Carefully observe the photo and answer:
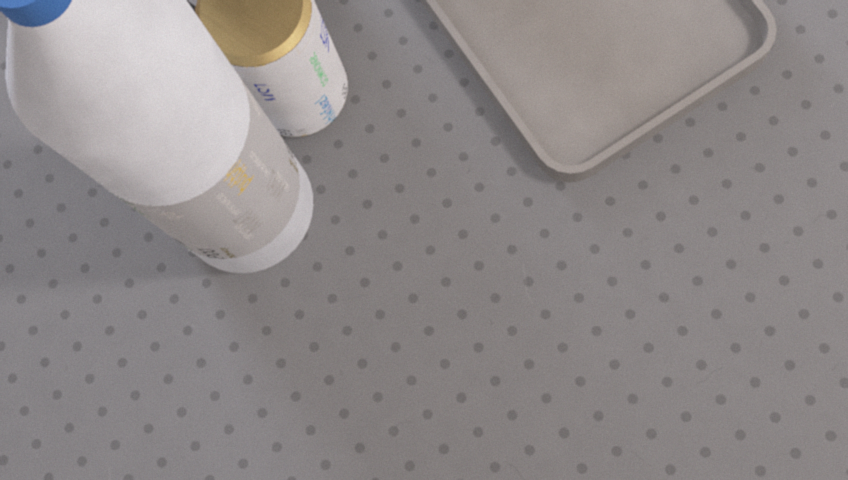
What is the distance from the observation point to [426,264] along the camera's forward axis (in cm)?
66.1

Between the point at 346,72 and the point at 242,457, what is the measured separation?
0.255 meters

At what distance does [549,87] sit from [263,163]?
0.210 metres

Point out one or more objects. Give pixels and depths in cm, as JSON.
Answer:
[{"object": "can", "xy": [281, 59], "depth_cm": 57.9}]

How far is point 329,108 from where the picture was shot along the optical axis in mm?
669

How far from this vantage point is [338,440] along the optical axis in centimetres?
64.0

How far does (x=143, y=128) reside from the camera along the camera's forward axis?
1.454 feet

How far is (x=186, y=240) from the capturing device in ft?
1.953

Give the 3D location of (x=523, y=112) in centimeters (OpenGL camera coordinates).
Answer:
(6.3, 8.1, -67.6)

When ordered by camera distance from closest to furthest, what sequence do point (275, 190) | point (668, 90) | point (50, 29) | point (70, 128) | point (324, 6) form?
point (50, 29) → point (70, 128) → point (275, 190) → point (668, 90) → point (324, 6)

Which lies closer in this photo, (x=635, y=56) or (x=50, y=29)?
(x=50, y=29)

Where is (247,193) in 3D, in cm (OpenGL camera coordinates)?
(-9.3, 2.4, -55.9)

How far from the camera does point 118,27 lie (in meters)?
0.418

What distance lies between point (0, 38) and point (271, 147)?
278 mm

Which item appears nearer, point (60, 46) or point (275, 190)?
point (60, 46)

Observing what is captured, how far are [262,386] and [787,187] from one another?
344 mm

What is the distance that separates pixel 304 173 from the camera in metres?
0.671

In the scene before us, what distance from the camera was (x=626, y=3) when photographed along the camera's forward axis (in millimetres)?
687
